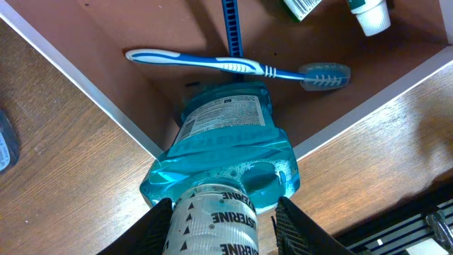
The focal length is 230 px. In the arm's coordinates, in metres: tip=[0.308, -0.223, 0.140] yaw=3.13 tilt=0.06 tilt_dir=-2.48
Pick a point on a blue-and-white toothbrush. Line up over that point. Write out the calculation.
Blue-and-white toothbrush: pixel (324, 76)
Going straight down, the gripper lands at: (219, 101)
Gap right in the image ≈ 0.081 m
Gap up in the image ≈ 0.034 m
Image right, in the arm's axes = (cos(yaw), sin(yaw)) = (cos(3.13), sin(3.13)) = (-1.000, 0.012)
Image up, in the arm's axes = (-sin(yaw), cos(yaw)) = (-0.012, -1.000)
Move = gap right × image right + gap up × image up = 0.081 × (-1.000, 0.012) + 0.034 × (-0.012, -1.000) = (-0.081, -0.033) m
New position = tip + move = (0.308, -0.223) + (-0.081, -0.033) = (0.227, -0.256) m
Distance to move = √((-0.081)² + (-0.033)²) = 0.087 m
Already lined up (within 0.02 m)? 0.087 ≥ 0.02, so no
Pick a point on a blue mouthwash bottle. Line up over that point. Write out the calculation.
Blue mouthwash bottle: pixel (230, 151)
Going straight down, the gripper lands at: (219, 101)
Gap right in the image ≈ 0.003 m
Gap up in the image ≈ 0.013 m (measured in the arm's xy plane; from this camera angle, the point appears below the landing spot)
Image right, in the arm's axes = (cos(yaw), sin(yaw)) = (cos(3.13), sin(3.13)) = (-1.000, 0.012)
Image up, in the arm's axes = (-sin(yaw), cos(yaw)) = (-0.012, -1.000)
Move = gap right × image right + gap up × image up = 0.003 × (-1.000, 0.012) + 0.013 × (-0.012, -1.000) = (-0.003, -0.013) m
New position = tip + move = (0.308, -0.223) + (-0.003, -0.013) = (0.305, -0.236) m
Distance to move = √((-0.003)² + (-0.013)²) = 0.013 m
Already lined up (within 0.02 m)? 0.013 < 0.02, so yes
